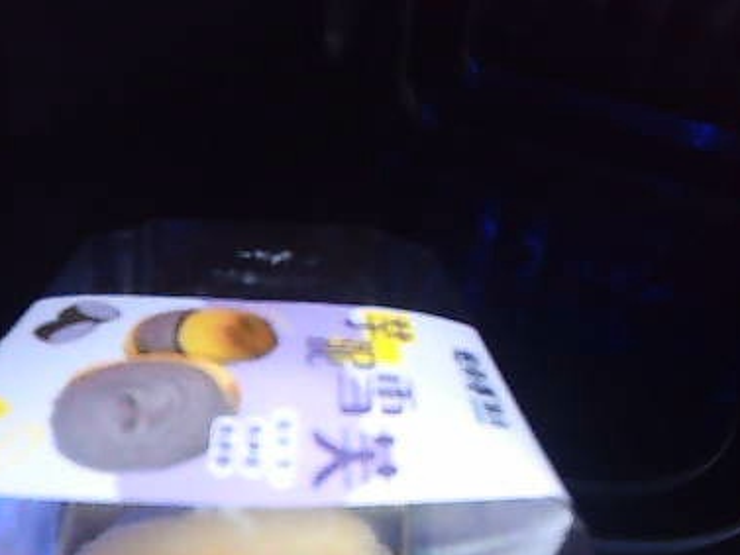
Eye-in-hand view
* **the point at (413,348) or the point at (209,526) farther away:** the point at (413,348)
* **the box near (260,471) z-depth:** 8.1 cm
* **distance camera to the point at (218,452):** 8.3 cm
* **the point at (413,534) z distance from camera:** 8.2 cm
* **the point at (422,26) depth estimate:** 44.5 cm
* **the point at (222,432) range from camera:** 8.5 cm
